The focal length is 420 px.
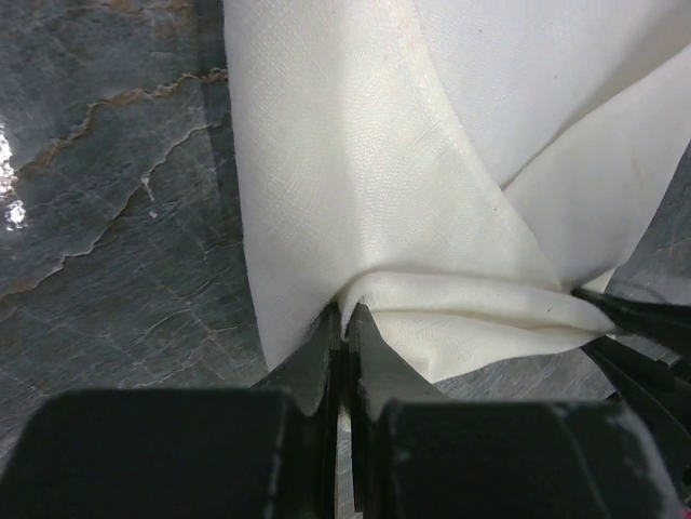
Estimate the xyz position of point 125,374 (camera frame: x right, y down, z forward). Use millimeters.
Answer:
(-71, 36, 132)

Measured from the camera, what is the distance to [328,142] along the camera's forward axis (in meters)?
0.133

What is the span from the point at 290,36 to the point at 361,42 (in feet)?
0.076

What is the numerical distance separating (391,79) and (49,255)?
112 millimetres

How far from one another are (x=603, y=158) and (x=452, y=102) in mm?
104

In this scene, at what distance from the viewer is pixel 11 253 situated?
0.104 meters

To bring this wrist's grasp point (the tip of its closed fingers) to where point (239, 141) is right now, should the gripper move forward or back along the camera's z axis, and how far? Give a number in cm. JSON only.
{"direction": "back", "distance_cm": 2.9}

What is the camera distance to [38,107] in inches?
3.78

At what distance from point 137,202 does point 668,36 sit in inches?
9.38

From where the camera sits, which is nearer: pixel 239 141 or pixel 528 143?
pixel 239 141

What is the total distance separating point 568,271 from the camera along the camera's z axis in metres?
0.231

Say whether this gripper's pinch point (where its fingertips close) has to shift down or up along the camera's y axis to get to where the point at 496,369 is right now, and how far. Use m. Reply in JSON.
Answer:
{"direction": "down", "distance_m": 0.045}

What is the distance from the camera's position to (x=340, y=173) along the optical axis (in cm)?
13.9

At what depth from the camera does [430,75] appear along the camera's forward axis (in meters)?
0.143

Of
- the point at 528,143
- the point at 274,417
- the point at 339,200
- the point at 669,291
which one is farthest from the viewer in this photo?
the point at 669,291

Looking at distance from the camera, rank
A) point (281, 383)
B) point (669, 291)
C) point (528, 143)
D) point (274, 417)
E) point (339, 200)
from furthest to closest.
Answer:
1. point (669, 291)
2. point (528, 143)
3. point (339, 200)
4. point (281, 383)
5. point (274, 417)

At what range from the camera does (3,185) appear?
0.098 meters

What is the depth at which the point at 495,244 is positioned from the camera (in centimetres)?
19.0

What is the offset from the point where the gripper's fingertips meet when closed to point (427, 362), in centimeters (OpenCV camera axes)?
(3.4, 2.5, 3.3)

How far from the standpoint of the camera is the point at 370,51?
0.423 ft

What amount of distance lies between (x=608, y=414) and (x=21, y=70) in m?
0.123

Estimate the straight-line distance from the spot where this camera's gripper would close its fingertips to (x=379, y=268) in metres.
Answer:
0.023

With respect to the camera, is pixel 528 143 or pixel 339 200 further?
pixel 528 143

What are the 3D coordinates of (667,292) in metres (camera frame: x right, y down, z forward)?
(0.259, 0.025, 0.344)

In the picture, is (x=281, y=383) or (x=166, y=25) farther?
(x=166, y=25)

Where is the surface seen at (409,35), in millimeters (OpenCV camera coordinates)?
(18, -72, 133)

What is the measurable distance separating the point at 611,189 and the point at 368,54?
0.532ft
